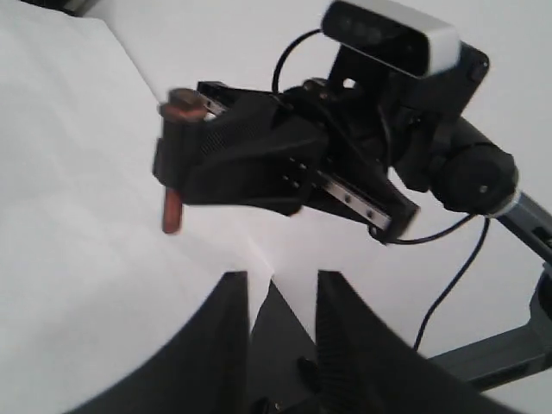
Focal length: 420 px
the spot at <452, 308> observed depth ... 31 inches
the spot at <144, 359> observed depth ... 17 inches
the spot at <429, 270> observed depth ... 31 inches
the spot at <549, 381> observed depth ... 30 inches
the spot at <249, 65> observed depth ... 29 inches
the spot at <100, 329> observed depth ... 16 inches
